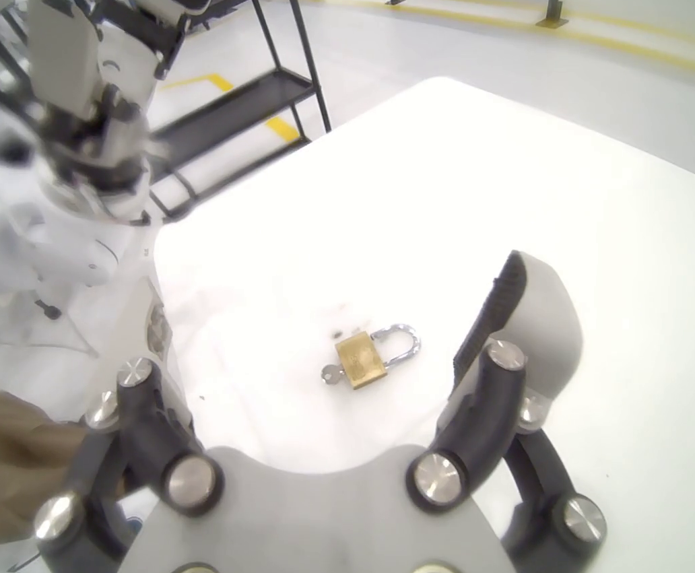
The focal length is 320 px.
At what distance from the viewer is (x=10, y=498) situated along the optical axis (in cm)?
50.4

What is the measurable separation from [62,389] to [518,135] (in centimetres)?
143.5

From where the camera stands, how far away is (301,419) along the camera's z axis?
11.55 inches

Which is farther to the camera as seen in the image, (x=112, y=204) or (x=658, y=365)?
(x=658, y=365)

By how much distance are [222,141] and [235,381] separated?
991 millimetres

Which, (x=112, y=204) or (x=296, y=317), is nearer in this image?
(x=112, y=204)

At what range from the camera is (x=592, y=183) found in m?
0.37

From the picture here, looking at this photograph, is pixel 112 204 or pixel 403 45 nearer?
pixel 112 204

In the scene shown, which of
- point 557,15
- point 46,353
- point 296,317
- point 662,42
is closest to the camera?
point 296,317

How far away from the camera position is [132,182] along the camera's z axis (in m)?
0.22

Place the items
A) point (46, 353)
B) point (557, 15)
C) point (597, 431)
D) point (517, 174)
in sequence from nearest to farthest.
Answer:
point (597, 431)
point (517, 174)
point (46, 353)
point (557, 15)

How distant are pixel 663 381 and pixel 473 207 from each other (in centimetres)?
23.4

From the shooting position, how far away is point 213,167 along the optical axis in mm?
1691

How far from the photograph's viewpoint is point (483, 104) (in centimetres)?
49.2

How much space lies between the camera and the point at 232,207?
1.601ft

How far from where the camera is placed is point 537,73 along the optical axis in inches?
62.06

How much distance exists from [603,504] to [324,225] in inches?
14.43

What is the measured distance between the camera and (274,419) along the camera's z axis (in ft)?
0.98

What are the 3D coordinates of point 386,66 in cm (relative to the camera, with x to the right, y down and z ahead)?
(25.6, -142.8, 200.5)

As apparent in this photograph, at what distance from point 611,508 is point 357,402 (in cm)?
18.9

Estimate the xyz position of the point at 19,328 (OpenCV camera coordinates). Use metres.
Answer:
(-1.339, 0.182, 1.191)

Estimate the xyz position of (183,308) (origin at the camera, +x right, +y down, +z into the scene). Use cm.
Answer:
(-20.5, 2.9, 39.1)

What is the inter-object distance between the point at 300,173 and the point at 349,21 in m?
2.99
